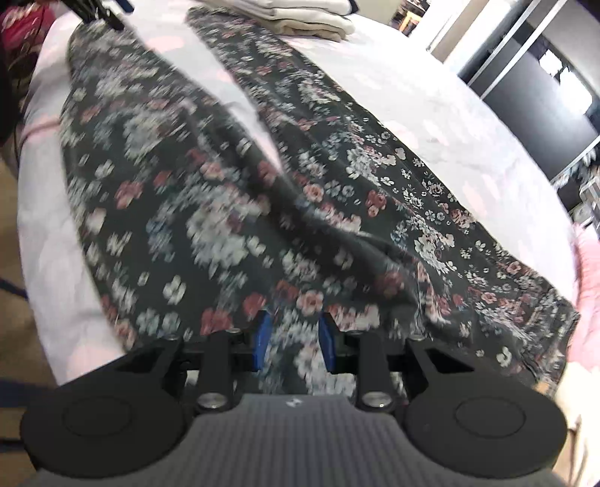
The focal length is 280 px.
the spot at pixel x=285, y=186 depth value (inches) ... 9
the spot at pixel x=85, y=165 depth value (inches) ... 8
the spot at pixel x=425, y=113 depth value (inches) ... 21
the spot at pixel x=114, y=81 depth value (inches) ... 11
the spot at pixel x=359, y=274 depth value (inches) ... 9
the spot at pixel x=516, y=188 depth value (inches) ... 24
